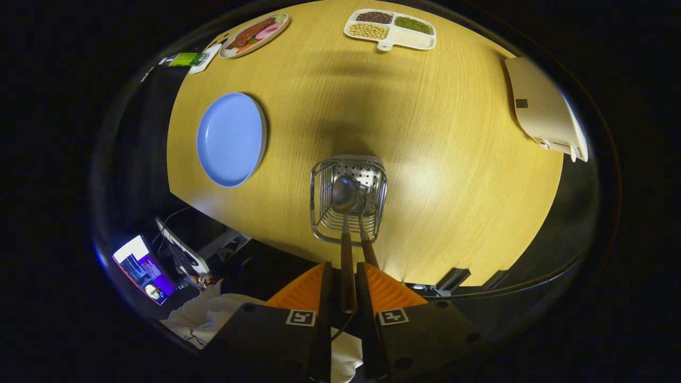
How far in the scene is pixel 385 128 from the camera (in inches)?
8.53

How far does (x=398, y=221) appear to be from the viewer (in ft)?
0.86

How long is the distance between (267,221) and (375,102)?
0.31 m

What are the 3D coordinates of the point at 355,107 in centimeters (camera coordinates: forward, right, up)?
(21.4, 1.5, 14.7)

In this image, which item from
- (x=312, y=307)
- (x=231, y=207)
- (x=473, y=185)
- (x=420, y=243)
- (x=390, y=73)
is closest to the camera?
(x=312, y=307)

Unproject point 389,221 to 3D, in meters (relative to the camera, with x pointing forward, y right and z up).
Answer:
(0.264, 0.070, -0.040)

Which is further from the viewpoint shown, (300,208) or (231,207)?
(231,207)

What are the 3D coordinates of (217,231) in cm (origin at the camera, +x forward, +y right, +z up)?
(118.6, -108.9, -32.0)

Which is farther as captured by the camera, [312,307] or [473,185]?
[473,185]

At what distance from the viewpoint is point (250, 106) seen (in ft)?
0.76

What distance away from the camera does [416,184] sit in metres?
0.23

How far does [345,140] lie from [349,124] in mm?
28

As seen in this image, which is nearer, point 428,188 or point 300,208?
point 428,188

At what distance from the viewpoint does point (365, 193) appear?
241 millimetres

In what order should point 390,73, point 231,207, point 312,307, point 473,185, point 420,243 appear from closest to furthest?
point 312,307 < point 390,73 < point 473,185 < point 420,243 < point 231,207

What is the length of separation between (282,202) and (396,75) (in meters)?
0.30

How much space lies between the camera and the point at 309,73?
204 millimetres

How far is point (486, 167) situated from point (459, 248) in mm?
168

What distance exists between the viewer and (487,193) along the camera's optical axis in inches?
8.29

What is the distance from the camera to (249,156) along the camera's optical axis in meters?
0.27

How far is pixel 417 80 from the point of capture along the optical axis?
17.9cm

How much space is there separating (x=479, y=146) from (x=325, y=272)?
273mm

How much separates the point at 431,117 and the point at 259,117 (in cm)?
25.6
